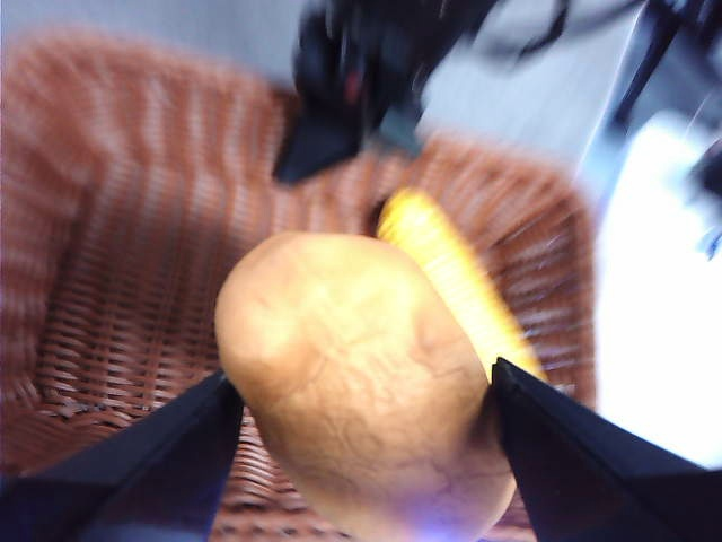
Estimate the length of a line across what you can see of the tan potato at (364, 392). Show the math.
Real size ~ 5.2 cm
Edge pixels: (265, 447), (467, 337)
Size in pixels = sqrt((467 - 265)**2 + (447 - 337)**2) = 230 px
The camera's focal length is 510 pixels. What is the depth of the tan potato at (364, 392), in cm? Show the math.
Distance = focal length * real size / size in pixels = 510 * 5.2 / 230 = 11.5 cm
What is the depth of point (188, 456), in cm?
10.4
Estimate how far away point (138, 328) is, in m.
0.262
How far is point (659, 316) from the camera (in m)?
0.397
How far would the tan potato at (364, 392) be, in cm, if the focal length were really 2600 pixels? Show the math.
Distance = focal length * real size / size in pixels = 2600 * 5.2 / 230 = 58.8 cm
